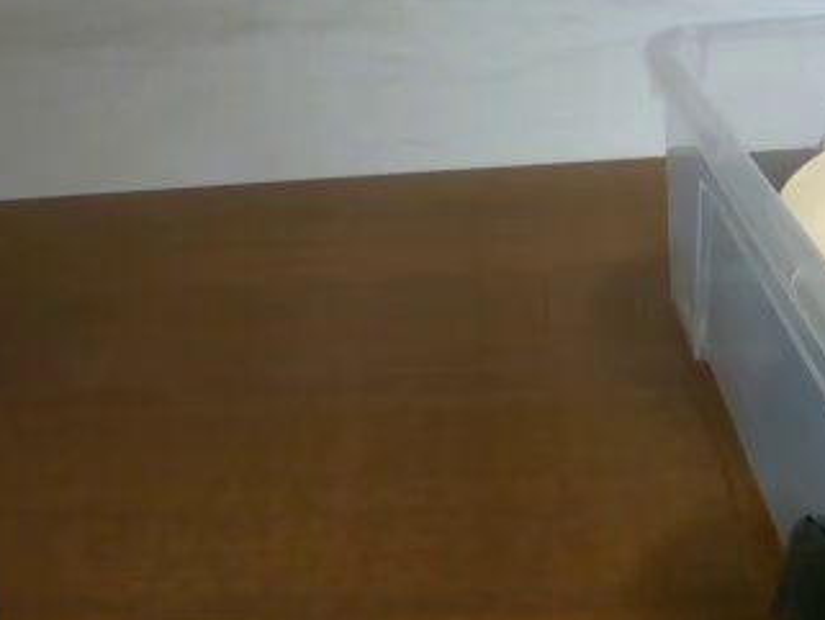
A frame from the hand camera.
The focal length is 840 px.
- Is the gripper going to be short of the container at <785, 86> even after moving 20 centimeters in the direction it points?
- Yep
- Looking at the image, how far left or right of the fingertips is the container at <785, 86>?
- Right by 7.4 inches
